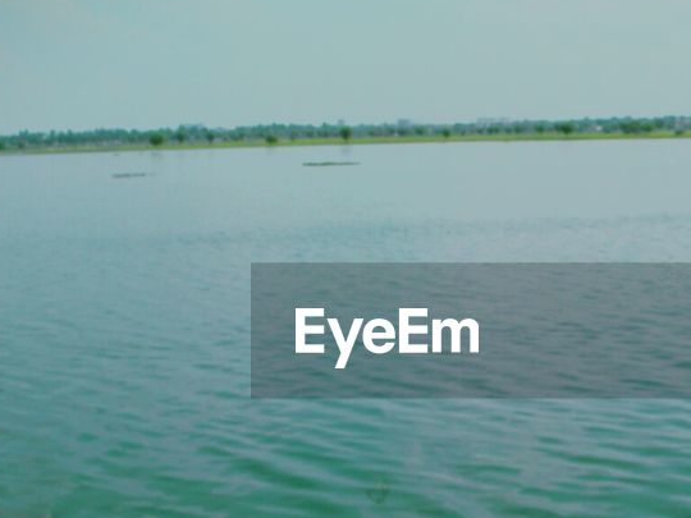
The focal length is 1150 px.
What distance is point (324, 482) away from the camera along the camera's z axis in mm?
19531

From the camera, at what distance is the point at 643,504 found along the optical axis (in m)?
17.2

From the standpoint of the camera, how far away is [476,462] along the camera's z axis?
20.2 m

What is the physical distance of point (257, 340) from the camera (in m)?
32.9

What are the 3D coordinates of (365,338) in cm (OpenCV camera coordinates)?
(60, 229, 3288)

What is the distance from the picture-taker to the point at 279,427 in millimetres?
23316

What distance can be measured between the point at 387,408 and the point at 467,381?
300 cm

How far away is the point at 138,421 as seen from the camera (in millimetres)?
24257

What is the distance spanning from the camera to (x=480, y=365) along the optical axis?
28.6 m

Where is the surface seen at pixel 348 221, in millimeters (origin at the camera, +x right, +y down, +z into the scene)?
(321, -2333, 75279)

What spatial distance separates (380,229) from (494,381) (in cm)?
4204

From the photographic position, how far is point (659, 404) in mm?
23591

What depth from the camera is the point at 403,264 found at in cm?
5040

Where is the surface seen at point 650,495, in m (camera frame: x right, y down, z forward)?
(4.84, 3.77, 17.63)
